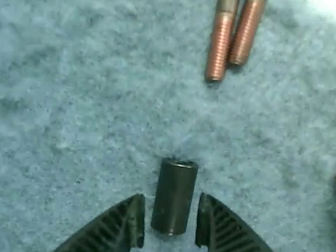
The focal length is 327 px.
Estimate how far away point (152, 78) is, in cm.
15.7
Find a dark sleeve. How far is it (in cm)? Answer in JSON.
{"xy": [174, 194], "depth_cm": 15.0}
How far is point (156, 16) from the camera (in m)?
0.152
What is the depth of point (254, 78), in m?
0.156
